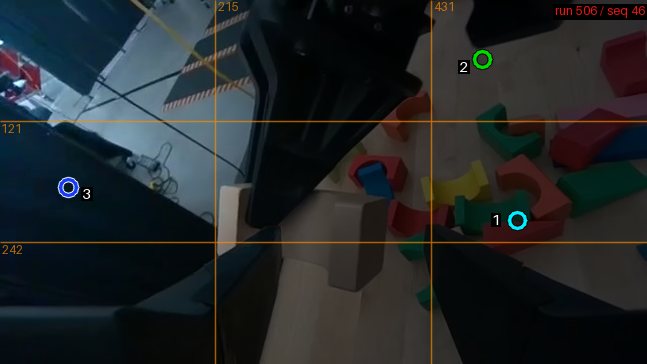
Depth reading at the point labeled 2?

16.5 inches

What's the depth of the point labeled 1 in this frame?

10.9 inches

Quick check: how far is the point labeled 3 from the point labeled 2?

52.0 inches

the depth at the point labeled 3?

44.4 inches

